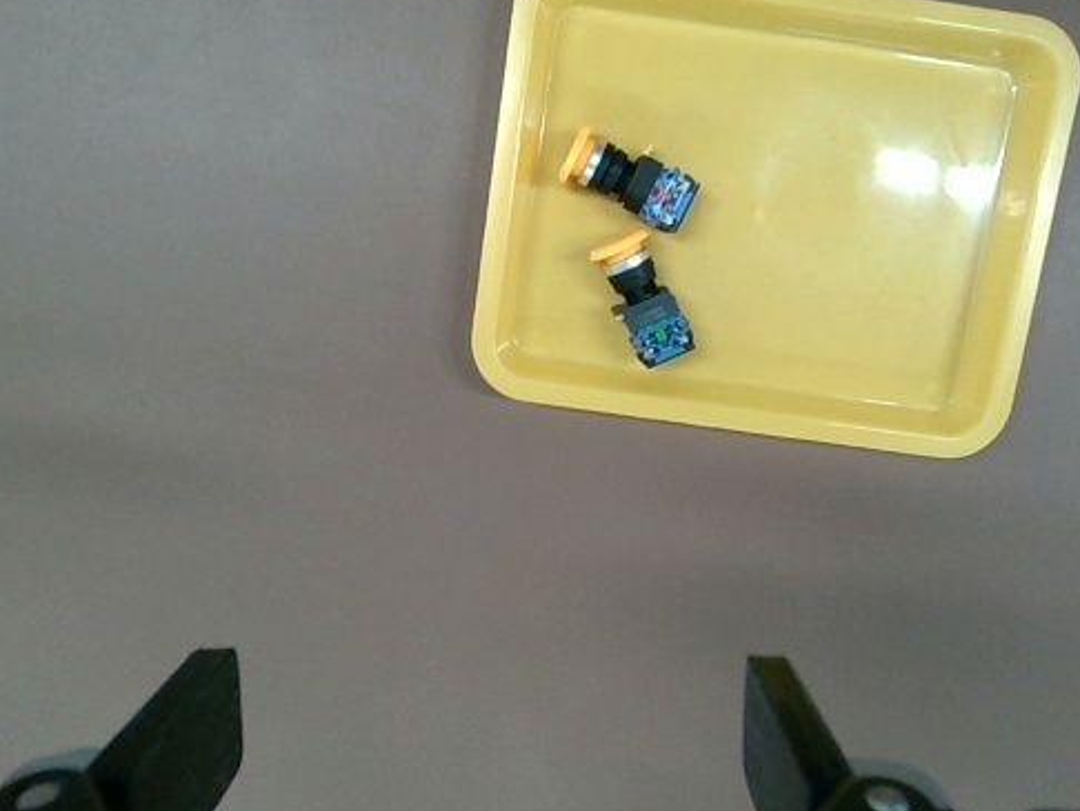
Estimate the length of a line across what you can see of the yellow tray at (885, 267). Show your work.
Actual span: about 33.4 cm
Opposite edges: (494, 167), (1044, 246)
Apparent span = sqrt((1044 - 494)^2 + (246 - 167)^2) = 556 px
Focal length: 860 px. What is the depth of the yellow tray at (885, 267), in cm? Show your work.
Distance = focal length * actual span / apparent span = 860 * 33.4 / 556 = 51.7 cm
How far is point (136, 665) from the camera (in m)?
0.586
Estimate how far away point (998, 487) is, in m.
0.559
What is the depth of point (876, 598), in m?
0.571
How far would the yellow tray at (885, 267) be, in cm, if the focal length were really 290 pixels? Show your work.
Distance = focal length * actual span / apparent span = 290 * 33.4 / 556 = 17.4 cm
